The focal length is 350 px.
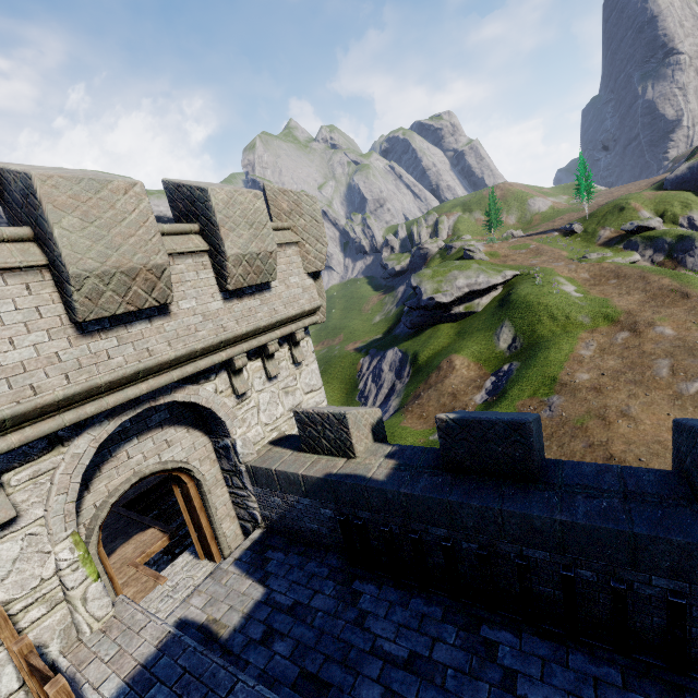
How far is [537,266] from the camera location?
46281 mm

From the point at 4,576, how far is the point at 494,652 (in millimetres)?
6335

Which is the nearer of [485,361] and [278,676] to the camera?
[278,676]

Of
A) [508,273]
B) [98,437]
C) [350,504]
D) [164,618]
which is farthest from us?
[508,273]

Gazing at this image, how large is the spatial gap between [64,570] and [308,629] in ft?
11.7

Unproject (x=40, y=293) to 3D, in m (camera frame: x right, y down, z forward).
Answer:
(-3.95, -0.71, 4.48)

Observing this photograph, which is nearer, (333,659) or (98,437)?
(333,659)

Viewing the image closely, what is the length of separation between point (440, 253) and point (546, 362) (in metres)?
40.0

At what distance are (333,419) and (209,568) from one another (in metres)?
4.60

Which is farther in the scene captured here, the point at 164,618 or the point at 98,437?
the point at 164,618

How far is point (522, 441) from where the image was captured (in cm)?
487

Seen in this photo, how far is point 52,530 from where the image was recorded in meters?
4.77

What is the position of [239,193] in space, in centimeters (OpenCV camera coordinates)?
(-209, -296, 664)

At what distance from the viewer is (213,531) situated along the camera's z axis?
7719mm

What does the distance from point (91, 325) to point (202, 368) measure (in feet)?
6.22

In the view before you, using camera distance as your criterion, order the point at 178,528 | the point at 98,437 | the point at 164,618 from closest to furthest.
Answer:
the point at 98,437, the point at 164,618, the point at 178,528

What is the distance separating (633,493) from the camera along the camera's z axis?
14.5 feet

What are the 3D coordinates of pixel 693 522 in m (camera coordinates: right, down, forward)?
(3.78, 1.91, 3.84)

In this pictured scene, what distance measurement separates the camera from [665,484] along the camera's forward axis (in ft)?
14.5

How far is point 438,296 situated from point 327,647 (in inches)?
1673

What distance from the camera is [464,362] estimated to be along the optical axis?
37625mm

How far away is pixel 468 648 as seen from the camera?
15.4 ft

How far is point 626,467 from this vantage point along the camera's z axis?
4867mm
